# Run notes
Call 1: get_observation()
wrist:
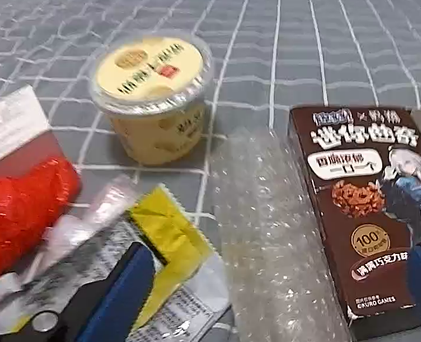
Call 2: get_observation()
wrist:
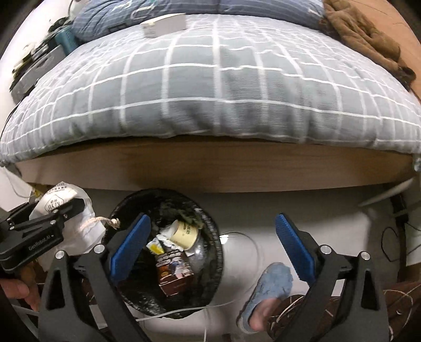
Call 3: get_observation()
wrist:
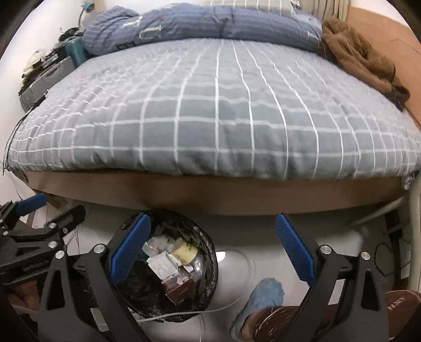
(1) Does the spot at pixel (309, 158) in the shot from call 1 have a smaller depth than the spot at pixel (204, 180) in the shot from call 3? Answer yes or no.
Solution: yes
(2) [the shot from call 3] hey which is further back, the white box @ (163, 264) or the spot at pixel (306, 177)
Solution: the white box @ (163, 264)
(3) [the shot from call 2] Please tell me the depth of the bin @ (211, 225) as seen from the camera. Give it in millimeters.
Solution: 289 millimetres
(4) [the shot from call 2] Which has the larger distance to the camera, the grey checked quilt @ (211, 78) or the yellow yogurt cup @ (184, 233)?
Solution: the yellow yogurt cup
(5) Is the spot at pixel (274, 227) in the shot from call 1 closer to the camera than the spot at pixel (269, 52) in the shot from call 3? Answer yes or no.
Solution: yes
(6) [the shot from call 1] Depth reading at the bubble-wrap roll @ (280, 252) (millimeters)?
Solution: 160 millimetres
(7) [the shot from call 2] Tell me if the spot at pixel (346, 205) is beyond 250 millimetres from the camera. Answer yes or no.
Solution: yes
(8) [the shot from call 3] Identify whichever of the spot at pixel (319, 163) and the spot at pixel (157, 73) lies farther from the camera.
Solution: the spot at pixel (157, 73)
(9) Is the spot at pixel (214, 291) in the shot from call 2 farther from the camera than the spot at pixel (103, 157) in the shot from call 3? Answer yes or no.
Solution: yes
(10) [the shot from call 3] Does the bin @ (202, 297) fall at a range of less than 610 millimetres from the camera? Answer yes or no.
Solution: yes
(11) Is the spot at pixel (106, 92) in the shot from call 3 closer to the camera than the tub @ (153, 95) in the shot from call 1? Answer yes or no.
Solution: no
